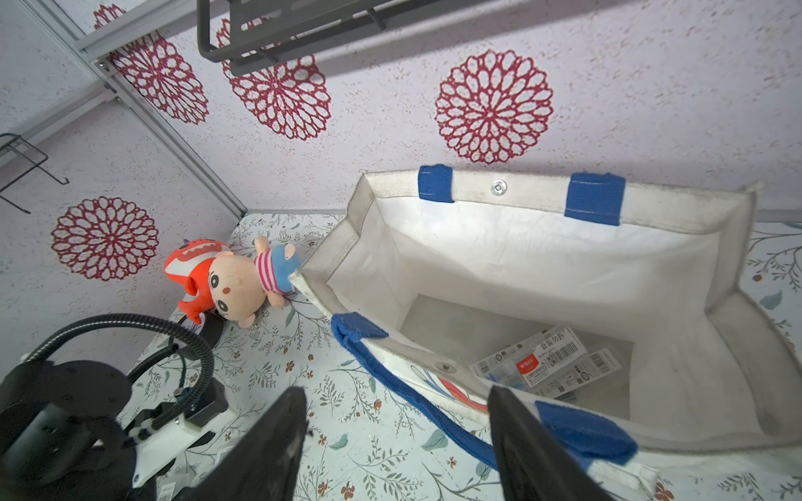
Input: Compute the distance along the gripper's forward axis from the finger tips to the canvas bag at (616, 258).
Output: roughly 5.5in
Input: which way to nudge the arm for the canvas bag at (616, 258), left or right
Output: right
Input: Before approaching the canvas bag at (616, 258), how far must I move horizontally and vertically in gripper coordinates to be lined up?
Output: right by 7.0in, down by 0.9in
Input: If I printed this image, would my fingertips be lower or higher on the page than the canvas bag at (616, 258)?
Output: lower
